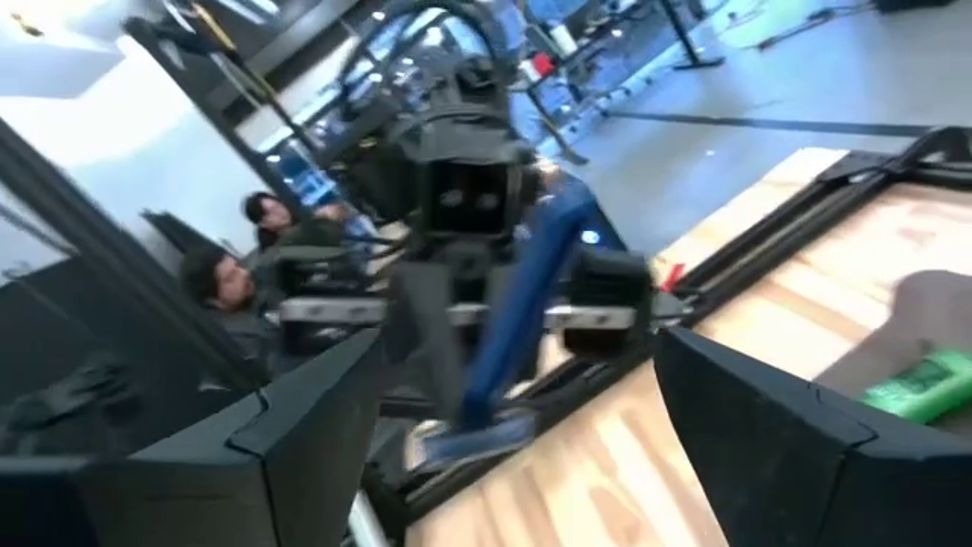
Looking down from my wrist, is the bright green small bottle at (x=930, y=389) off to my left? nope
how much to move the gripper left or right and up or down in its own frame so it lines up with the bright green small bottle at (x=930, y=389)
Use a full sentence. The alignment correction needed for the bright green small bottle at (x=930, y=389) in the gripper's frame is 30.4 centimeters to the right and 14.4 centimeters down.
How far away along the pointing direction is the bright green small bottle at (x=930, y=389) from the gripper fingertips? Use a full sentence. The approach-axis offset between the TCP and the bright green small bottle at (x=930, y=389) is 20.1 centimeters.
